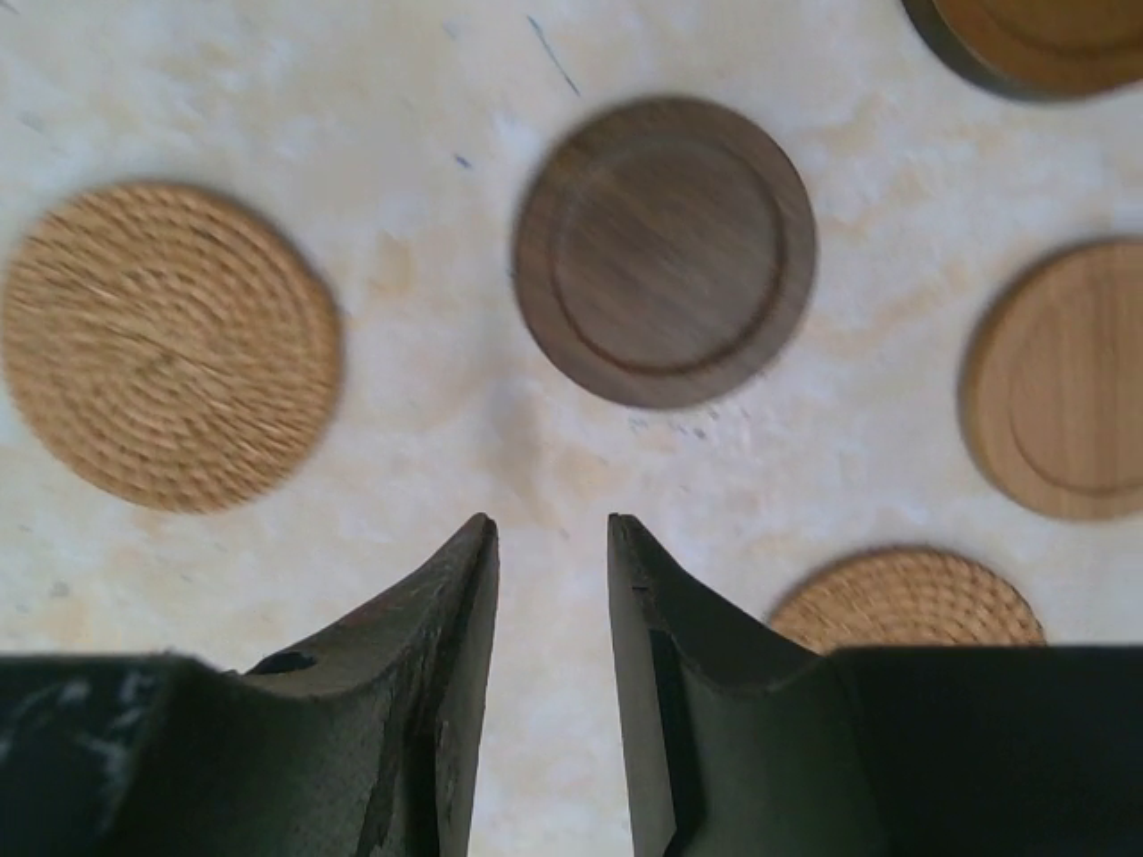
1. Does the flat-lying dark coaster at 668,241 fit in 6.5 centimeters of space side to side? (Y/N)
N
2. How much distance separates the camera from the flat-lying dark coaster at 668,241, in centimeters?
Around 20 centimeters.
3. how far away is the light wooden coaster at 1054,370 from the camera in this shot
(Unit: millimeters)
Roughly 215 millimeters.
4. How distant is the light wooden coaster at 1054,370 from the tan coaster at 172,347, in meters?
approx 0.27 meters
